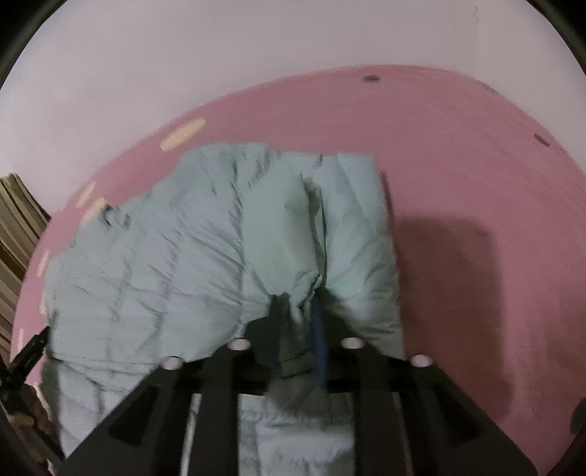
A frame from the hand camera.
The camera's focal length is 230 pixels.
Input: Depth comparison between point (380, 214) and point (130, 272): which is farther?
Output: point (130, 272)
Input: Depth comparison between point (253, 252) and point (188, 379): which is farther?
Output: point (253, 252)
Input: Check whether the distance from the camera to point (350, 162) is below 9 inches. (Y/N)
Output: Y
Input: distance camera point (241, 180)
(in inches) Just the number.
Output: 7.3
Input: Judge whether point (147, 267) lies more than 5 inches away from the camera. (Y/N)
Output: Y
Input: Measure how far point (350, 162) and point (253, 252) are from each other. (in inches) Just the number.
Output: 4.0
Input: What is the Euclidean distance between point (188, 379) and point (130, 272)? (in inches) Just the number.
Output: 6.5
